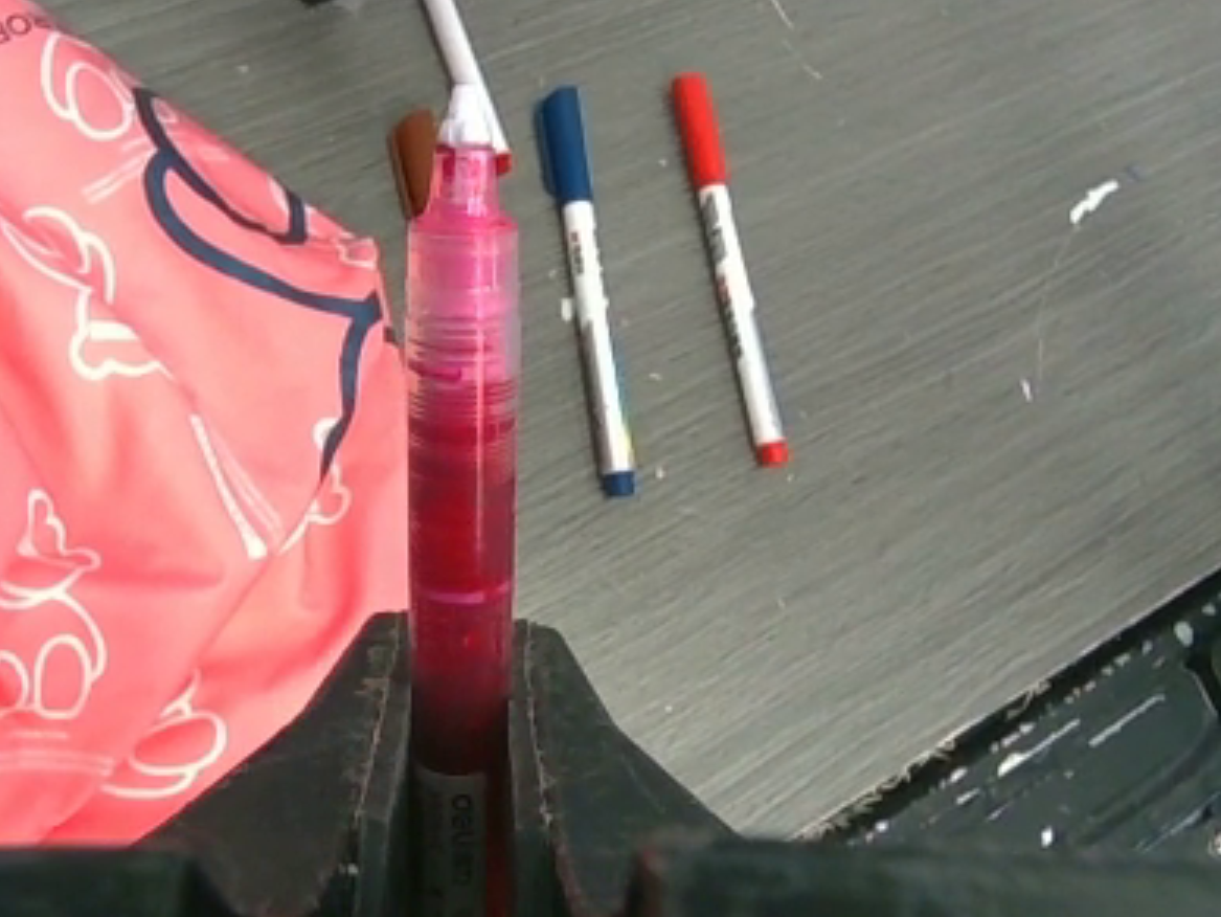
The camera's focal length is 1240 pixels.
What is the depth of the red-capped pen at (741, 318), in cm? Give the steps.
Physical span ~ 14.0 cm
Edges: (687, 78), (775, 464)
Span in the image = sqrt((775 - 687)**2 + (464 - 78)**2) = 396 px
Depth = focal length * physical span / span in the image = 1240 * 14.0 / 396 = 43.8 cm
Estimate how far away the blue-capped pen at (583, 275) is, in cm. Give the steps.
Physical span ~ 14.0 cm
Edges: (555, 87), (617, 494)
Span in the image = sqrt((617 - 555)**2 + (494 - 87)**2) = 412 px
Depth = focal length * physical span / span in the image = 1240 * 14.0 / 412 = 42.1 cm
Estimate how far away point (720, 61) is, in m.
0.451
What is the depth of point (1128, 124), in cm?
50.4
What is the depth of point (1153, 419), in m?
0.480
